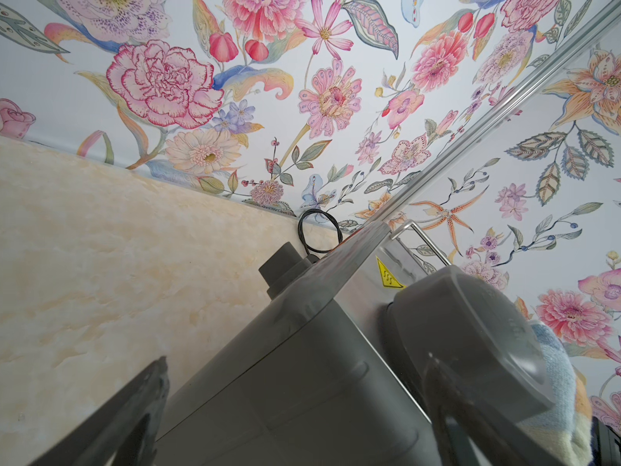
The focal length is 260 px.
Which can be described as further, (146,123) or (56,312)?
(146,123)

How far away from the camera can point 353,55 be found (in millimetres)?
478

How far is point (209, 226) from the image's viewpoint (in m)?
0.49

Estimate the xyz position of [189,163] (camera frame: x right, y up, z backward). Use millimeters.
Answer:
(-241, 130, -504)

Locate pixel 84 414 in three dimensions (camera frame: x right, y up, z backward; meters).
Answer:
(-0.213, -0.159, -0.237)

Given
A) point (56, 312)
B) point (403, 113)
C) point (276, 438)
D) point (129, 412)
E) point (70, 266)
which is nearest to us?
point (129, 412)

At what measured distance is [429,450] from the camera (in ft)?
0.40

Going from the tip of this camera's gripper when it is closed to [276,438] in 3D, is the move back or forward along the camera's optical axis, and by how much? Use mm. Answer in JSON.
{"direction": "forward", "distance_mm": 44}

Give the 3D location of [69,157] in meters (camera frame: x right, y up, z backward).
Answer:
(-0.365, 0.107, -0.374)

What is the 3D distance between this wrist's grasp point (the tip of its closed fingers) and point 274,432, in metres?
0.07

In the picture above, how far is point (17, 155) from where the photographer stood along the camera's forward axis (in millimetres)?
325

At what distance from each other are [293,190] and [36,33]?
499mm

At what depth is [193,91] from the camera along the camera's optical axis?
409 millimetres

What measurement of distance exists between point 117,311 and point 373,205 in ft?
2.59

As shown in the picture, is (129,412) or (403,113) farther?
(403,113)

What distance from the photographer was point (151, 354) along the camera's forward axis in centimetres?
30.4

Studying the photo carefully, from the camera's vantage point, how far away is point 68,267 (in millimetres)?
295

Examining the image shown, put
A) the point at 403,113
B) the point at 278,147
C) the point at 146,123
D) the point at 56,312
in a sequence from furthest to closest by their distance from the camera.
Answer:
the point at 403,113 → the point at 278,147 → the point at 146,123 → the point at 56,312

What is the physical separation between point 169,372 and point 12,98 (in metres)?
0.40

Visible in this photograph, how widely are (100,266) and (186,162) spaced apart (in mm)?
250

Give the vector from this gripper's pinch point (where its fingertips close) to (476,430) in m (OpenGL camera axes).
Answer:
(0.050, -0.002, 0.021)

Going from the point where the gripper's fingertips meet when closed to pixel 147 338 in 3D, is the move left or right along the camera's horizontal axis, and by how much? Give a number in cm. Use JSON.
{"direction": "left", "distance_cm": 19.4}

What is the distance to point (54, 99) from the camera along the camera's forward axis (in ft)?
1.12

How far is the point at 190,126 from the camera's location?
448 mm

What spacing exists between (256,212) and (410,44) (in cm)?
45.4

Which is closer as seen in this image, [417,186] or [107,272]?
[107,272]

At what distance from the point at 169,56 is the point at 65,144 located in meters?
0.22
